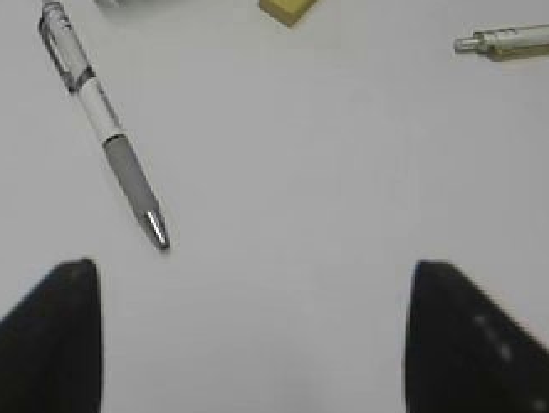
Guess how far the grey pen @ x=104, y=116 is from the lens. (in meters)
0.37 meters
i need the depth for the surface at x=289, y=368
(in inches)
13 inches
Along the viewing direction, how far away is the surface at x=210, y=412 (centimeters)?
33 centimeters
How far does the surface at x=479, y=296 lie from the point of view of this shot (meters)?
0.11 meters
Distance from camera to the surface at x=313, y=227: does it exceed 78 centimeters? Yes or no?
No
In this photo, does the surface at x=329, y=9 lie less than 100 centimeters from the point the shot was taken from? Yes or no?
Yes
